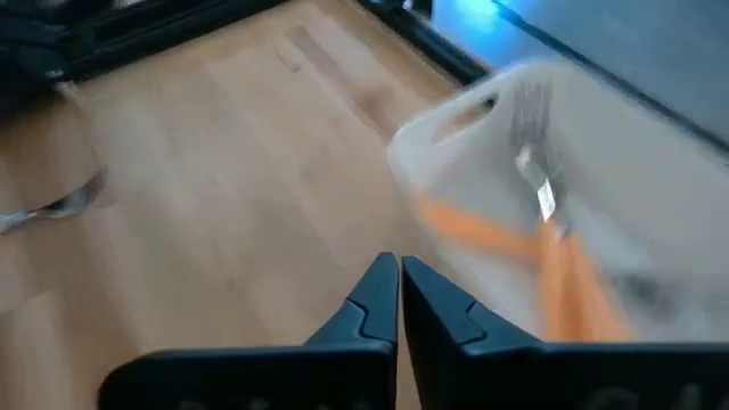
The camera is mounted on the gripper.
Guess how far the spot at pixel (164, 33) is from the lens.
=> 385 mm.
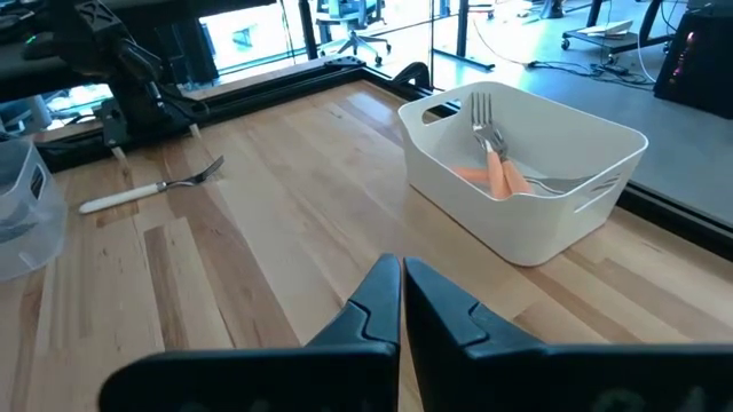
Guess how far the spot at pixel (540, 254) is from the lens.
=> 302 mm.
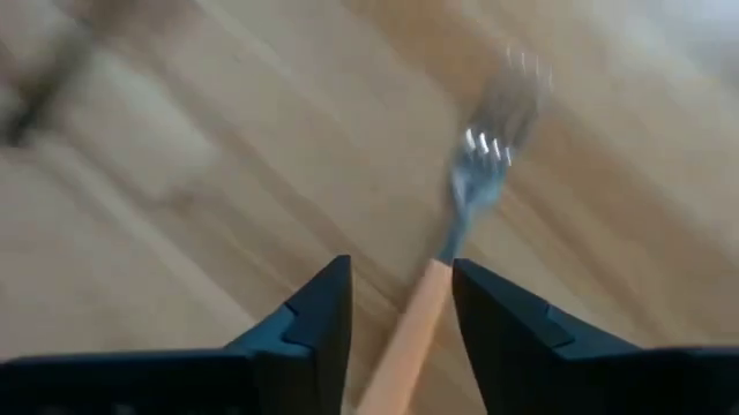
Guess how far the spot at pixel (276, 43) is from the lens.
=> 176 mm.
